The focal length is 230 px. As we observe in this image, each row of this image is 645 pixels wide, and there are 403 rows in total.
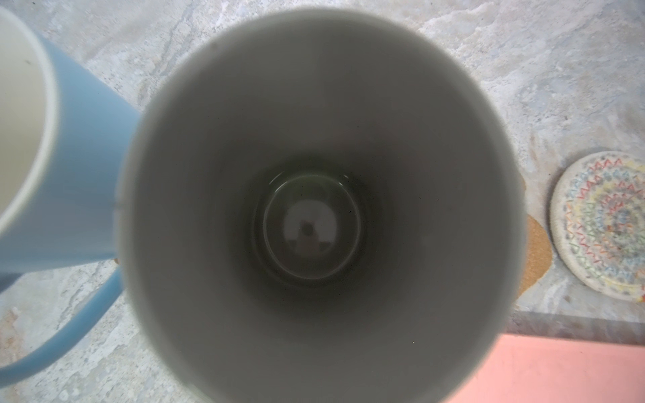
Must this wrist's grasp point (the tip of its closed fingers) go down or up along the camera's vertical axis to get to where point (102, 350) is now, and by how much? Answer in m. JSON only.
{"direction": "down", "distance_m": 0.042}

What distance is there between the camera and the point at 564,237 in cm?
16.4

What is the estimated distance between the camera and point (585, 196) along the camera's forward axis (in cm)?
17.0

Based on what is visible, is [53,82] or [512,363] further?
[512,363]

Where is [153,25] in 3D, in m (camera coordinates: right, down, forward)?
(-0.142, -0.147, 0.196)

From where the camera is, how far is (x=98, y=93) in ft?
0.276

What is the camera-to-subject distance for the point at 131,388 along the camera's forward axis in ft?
0.503

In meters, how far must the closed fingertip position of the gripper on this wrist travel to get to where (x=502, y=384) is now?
0.153

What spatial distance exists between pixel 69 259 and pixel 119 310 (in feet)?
0.334

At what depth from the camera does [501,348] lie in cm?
15.7

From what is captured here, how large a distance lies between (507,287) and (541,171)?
200mm

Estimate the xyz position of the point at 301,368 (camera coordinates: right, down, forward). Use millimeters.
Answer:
(-4, 37, 56)

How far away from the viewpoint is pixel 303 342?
0.071 m

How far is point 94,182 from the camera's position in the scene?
0.077m

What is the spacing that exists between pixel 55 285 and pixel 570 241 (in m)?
0.374

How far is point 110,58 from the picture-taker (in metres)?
0.191

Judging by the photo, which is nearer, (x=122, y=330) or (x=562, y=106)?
(x=122, y=330)

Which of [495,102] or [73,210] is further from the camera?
[495,102]

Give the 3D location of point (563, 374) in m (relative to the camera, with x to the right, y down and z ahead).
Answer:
(0.169, 0.107, 0.155)

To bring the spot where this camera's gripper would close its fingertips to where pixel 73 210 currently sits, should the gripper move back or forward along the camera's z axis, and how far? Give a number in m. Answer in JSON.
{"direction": "back", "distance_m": 0.021}

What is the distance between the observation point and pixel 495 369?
15.5 centimetres

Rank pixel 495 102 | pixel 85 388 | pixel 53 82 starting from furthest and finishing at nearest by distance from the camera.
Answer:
pixel 495 102 → pixel 85 388 → pixel 53 82

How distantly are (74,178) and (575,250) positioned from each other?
0.922 ft

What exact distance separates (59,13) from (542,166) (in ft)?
1.389

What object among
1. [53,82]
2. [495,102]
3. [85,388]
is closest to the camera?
[53,82]

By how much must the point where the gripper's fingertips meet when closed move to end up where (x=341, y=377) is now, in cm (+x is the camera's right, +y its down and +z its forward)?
(0.6, -1.4, -4.2)
